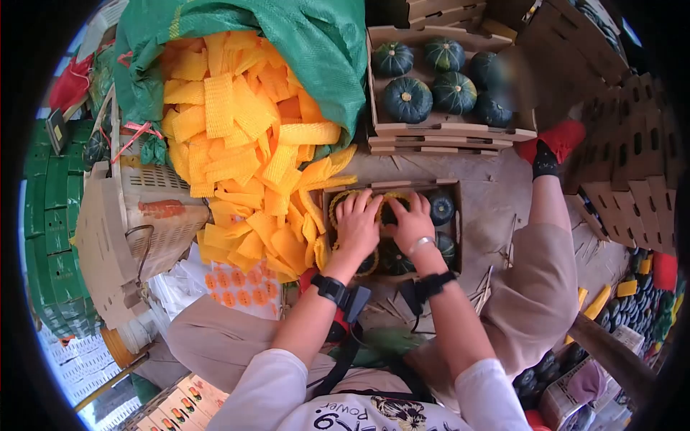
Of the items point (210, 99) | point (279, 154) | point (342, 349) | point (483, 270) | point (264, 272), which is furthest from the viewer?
point (264, 272)

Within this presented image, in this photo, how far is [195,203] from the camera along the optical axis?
0.538m

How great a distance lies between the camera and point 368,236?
402mm

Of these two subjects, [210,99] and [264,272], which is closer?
[210,99]

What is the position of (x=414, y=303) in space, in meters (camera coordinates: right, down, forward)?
(0.104, 0.141, 0.366)

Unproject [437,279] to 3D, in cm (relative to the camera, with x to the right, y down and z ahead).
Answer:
(12.9, 8.8, 33.0)

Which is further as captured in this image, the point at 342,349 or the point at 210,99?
the point at 342,349

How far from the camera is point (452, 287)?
1.033 feet

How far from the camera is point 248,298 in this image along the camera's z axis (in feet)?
2.033

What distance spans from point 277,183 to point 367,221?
194 millimetres

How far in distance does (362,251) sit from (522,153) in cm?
51.2

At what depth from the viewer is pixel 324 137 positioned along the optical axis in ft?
1.369

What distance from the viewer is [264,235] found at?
0.516 meters

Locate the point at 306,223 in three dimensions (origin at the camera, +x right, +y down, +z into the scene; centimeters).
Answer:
(-10.4, -0.2, 45.3)

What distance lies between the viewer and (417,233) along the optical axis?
38.0cm

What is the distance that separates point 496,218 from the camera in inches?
19.50

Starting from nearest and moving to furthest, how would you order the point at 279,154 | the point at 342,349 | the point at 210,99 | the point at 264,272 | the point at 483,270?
the point at 210,99
the point at 279,154
the point at 342,349
the point at 483,270
the point at 264,272

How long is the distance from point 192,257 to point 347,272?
25.54 inches

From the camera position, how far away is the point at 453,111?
32.2cm

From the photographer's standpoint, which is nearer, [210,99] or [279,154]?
[210,99]

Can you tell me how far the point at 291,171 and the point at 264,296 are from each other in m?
0.403

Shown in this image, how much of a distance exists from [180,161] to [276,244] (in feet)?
1.079

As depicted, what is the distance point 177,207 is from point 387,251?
0.584 metres
